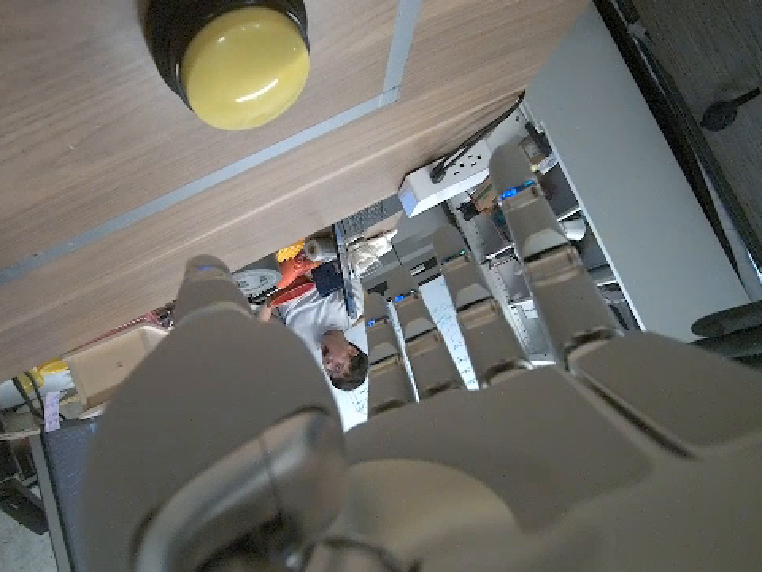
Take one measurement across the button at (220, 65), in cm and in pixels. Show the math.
Actual size: about 8.0 cm
Edges: (156, 65), (308, 65)
Size in pixels = 308 - 156 = 152 px
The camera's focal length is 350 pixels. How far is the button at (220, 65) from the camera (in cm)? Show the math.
Depth = focal length * actual size / size in pixels = 350 * 8.0 / 152 = 18.4 cm
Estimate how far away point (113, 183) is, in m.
0.266
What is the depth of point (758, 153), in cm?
116.5
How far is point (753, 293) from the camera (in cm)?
134.8
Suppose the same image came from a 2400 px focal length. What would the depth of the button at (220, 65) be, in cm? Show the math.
Depth = focal length * actual size / size in pixels = 2400 * 8.0 / 152 = 126.3 cm
